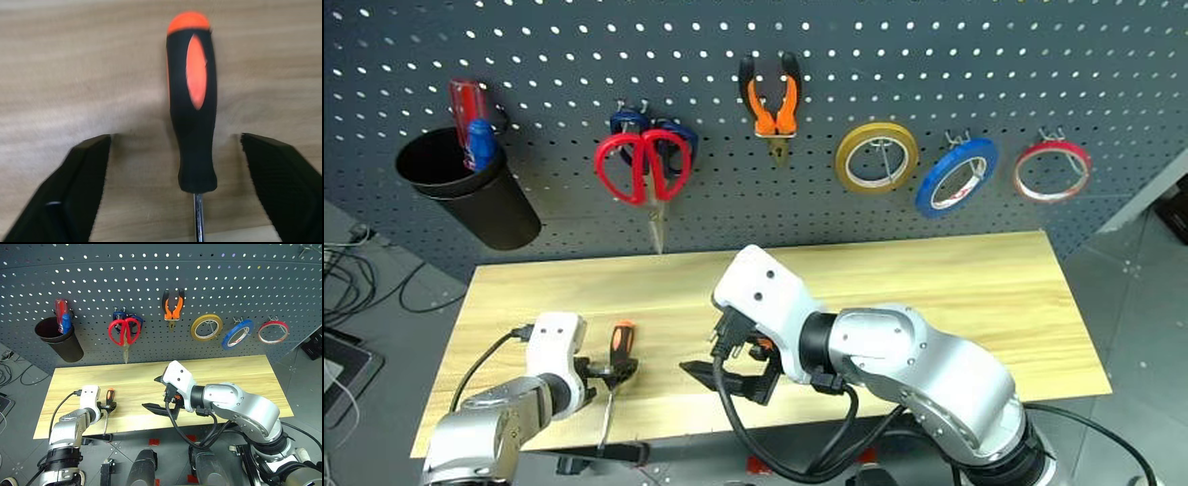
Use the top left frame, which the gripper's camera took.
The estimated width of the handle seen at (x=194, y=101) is 2.2 cm.
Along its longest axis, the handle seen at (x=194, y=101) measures 8.6 cm.
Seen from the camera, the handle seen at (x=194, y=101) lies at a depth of 9.2 cm.
